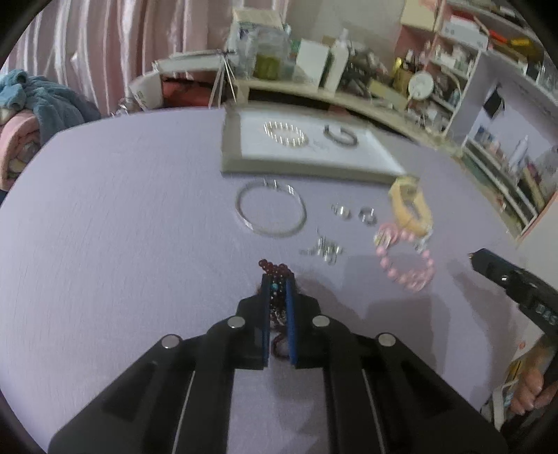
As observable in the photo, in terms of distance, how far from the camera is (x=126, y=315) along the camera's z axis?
0.120 m

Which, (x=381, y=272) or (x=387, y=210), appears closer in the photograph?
(x=381, y=272)

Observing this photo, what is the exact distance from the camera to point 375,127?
71.6 centimetres

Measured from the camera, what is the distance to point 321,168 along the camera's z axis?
9.71 inches

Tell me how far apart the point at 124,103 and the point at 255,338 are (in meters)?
1.027

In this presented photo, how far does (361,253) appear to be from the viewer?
7.88 inches

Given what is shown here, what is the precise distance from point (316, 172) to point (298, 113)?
0.190 meters

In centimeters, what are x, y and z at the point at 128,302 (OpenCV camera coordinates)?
(-11.3, 5.7, 12.7)

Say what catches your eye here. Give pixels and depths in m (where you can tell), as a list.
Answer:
- cluttered shelf [314,89]: 0.681 m
- yellow watch [410,205]
- dark red beaded bracelet [275,266]
- silver bangle [270,211]

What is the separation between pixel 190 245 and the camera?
0.170 meters

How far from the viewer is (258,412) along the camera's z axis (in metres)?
0.100

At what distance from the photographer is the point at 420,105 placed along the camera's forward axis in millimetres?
805

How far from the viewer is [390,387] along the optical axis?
0.041m

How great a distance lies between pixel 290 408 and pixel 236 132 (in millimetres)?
339

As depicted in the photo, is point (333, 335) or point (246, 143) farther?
point (246, 143)

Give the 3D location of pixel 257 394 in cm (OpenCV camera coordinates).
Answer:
(-1.3, 10.8, 10.9)

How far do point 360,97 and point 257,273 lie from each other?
3.196ft

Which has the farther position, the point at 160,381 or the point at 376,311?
the point at 376,311
